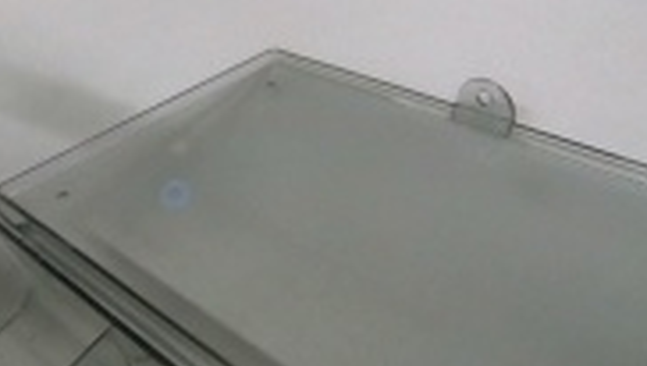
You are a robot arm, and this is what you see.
Prompt: How far from the camera would you say the lid at [392, 278] is? Report lengths in inches. Tell me briefly.
Response: Around 8.6in.

